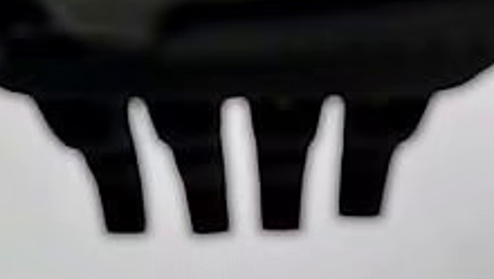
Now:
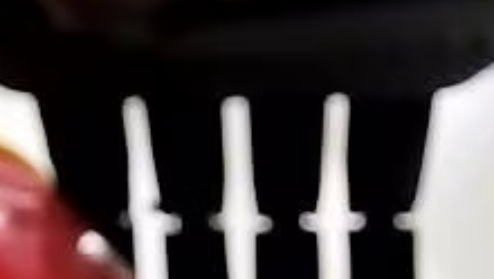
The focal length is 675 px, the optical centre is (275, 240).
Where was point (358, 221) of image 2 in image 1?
moved
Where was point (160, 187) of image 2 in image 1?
moved
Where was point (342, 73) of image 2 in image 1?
on the gripper
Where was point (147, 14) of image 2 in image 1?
on the gripper
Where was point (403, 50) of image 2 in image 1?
on the gripper
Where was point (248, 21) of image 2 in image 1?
on the gripper
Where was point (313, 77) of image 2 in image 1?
on the gripper
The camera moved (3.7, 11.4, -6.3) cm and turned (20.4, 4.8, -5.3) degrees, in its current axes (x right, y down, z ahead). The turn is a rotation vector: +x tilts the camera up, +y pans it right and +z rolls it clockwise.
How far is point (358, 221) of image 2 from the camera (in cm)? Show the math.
In image 1: it moved, so can't triangulate
Depth by eye ≈ 11.1 cm
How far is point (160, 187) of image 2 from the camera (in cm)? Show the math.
In image 1: it moved, so can't triangulate
Depth by eye ≈ 10.5 cm
